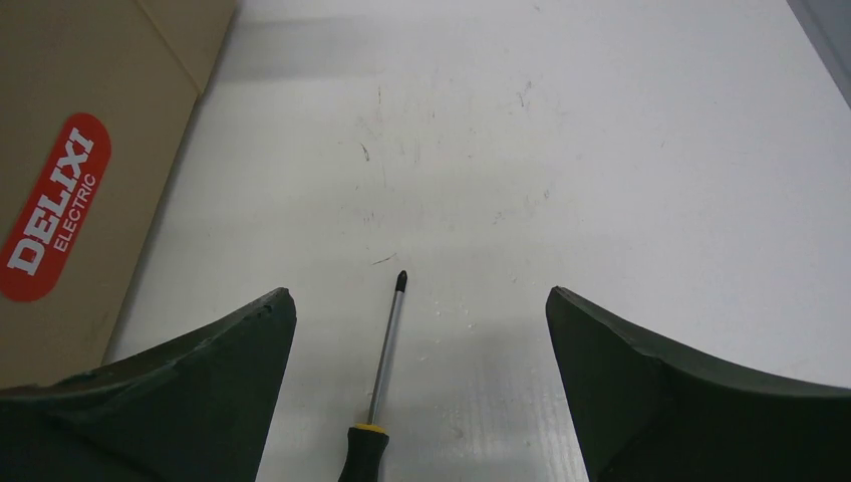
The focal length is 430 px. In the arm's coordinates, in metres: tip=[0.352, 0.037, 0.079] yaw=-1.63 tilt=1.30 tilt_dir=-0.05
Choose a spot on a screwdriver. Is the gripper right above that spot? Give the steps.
Screwdriver: pixel (384, 351)
Where the gripper would land: (429, 338)
Gap right in the image ≈ -0.021 m
Gap up in the image ≈ -0.007 m
Image right, in the arm's axes = (cos(yaw), sin(yaw)) = (cos(-1.63), sin(-1.63)) = (-0.059, -0.998)
Image up, in the arm's axes = (-sin(yaw), cos(yaw)) = (0.998, -0.059)
Move = gap right * image right + gap up * image up = -0.021 * (-0.059, -0.998) + (-0.007) * (0.998, -0.059) = (-0.006, 0.021) m
Target = tip + move = (0.352, 0.037) + (-0.006, 0.021) = (0.346, 0.058) m
Distance to move = sqrt((-0.006)^2 + 0.021^2) = 0.022 m
Lined up (within 0.02 m)? 0.022 >= 0.02, so no
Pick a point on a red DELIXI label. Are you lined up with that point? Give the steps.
Red DELIXI label: pixel (55, 205)
Where the gripper would land: (429, 338)
Gap right in the image ≈ -0.139 m
Gap up in the image ≈ 0.036 m
Image right, in the arm's axes = (cos(yaw), sin(yaw)) = (cos(-1.63), sin(-1.63)) = (-0.059, -0.998)
Image up, in the arm's axes = (-sin(yaw), cos(yaw)) = (0.998, -0.059)
Move = gap right * image right + gap up * image up = -0.139 * (-0.059, -0.998) + 0.036 * (0.998, -0.059) = (0.044, 0.137) m
Target = tip + move = (0.352, 0.037) + (0.044, 0.137) = (0.396, 0.174) m
Distance to move = sqrt(0.044^2 + 0.137^2) = 0.144 m
Lined up (within 0.02 m)? 0.144 >= 0.02, so no
